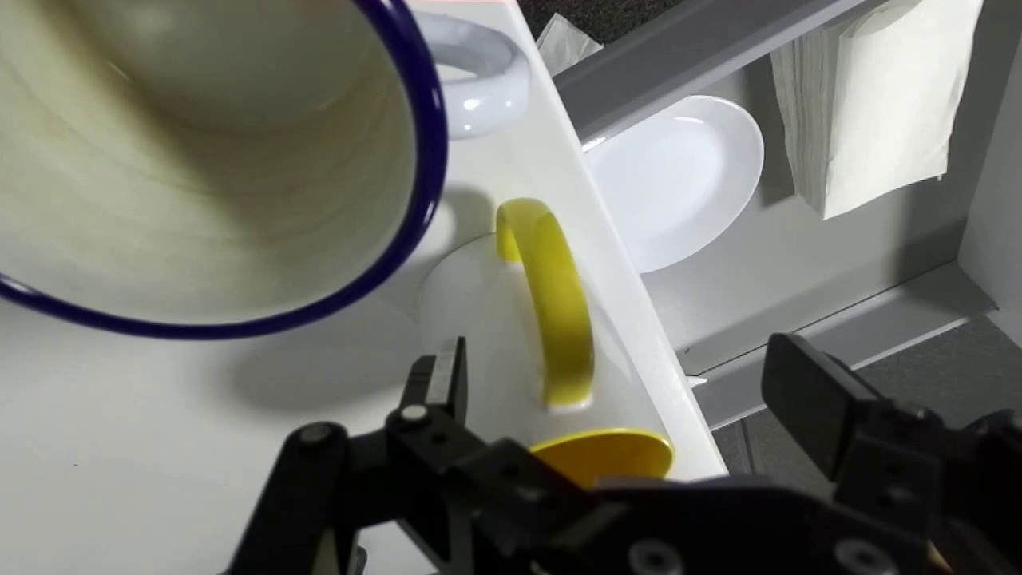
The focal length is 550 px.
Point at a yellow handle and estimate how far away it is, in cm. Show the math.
Pixel: (530, 236)
Endpoints: (518, 198), (581, 401)
Size in pixels = sqrt((581 - 518)^2 + (401 - 198)^2) = 213 px
True size: about 6.9 cm
Distance = focal length * true size / size in pixels = 550 * 6.9 / 213 = 17.8 cm
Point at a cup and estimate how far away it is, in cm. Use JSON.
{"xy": [228, 126], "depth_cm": 17.3}
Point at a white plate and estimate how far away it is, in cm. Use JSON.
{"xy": [679, 166], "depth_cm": 48.1}
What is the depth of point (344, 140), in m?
0.162
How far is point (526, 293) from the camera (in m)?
0.195
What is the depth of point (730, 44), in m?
0.346
